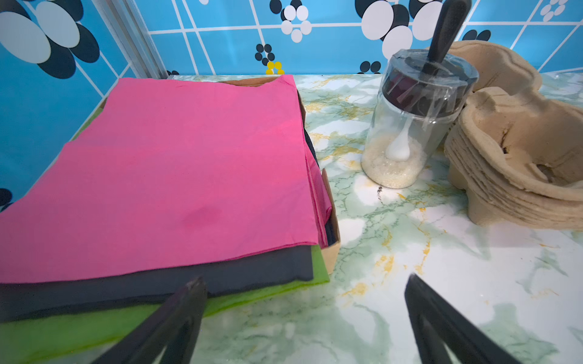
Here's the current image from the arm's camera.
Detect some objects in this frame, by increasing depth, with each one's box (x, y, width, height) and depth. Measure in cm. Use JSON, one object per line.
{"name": "black cloth", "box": [0, 246, 313, 76], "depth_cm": 10.8}
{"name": "cardboard box", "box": [221, 76, 119, 199], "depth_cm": 13.2}
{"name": "pink cloth", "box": [304, 141, 31, 107], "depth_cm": 14.8}
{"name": "glass jar", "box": [362, 50, 116, 139], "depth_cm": 15.0}
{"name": "pink cloth", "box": [0, 75, 322, 208], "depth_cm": 16.3}

